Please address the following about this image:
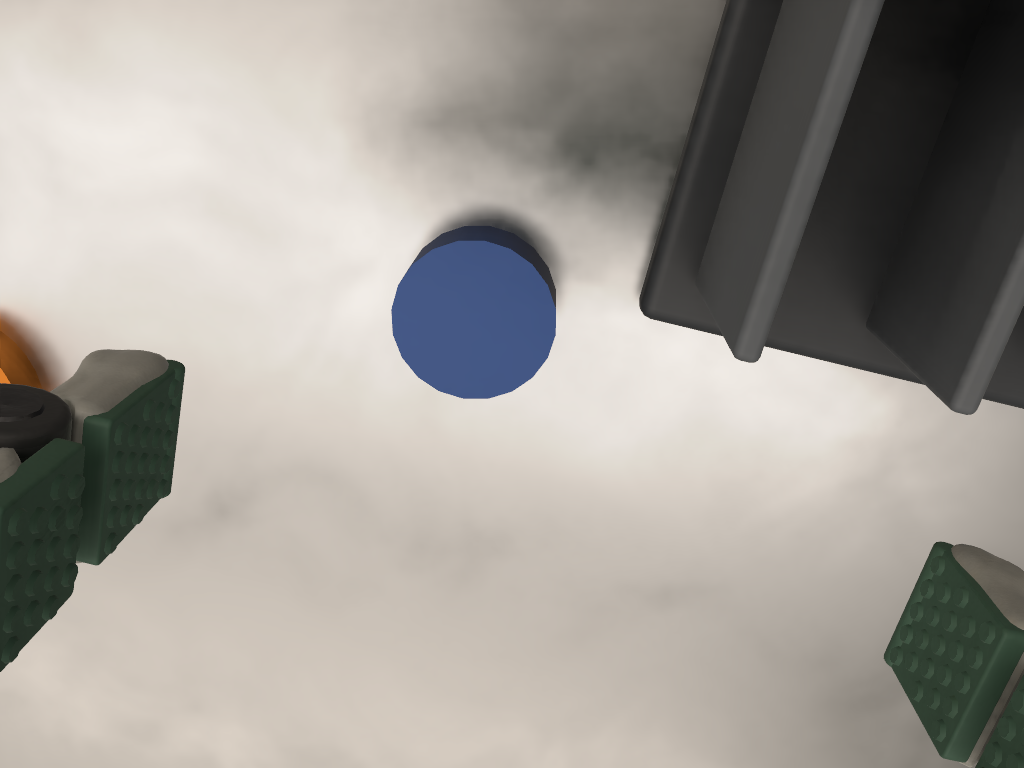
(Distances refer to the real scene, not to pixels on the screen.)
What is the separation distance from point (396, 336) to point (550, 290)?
4.3 cm

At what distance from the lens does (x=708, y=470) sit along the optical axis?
0.286 metres

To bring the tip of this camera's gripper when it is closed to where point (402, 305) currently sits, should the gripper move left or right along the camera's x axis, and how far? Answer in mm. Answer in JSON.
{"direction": "left", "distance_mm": 35}

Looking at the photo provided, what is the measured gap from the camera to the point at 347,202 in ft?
0.861

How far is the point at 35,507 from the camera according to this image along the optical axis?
0.105m

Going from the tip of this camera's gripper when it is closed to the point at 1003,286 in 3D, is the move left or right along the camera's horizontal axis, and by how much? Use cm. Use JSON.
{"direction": "right", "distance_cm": 9.3}

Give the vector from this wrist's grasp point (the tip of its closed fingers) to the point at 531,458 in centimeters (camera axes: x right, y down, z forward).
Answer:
(0.0, 0.2, 13.9)

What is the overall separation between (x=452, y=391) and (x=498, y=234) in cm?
4.4

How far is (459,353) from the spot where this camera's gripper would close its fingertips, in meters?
0.112

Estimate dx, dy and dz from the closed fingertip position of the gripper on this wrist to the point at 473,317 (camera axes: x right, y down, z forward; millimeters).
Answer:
(-16, -38, 103)

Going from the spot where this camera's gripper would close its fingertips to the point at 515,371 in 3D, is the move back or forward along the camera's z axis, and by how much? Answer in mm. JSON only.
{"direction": "forward", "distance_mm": 108}

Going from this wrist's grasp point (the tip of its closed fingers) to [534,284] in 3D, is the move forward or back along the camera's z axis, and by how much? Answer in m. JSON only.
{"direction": "forward", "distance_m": 0.099}

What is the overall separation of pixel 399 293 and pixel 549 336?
0.041m

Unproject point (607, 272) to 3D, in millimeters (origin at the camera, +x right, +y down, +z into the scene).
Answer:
(27, -31, 266)

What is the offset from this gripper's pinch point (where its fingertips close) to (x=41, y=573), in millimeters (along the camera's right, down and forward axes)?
(-60, 2, -39)

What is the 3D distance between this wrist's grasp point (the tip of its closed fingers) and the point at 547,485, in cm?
14.2

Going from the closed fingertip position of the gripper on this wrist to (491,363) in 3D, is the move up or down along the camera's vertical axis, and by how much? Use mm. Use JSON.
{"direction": "up", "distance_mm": 26}

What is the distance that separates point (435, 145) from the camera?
0.840 feet

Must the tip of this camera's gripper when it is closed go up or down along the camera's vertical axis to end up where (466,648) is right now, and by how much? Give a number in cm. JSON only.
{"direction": "down", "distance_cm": 6.7}

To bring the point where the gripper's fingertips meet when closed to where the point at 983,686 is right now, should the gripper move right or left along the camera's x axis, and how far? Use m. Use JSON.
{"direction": "right", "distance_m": 0.057}
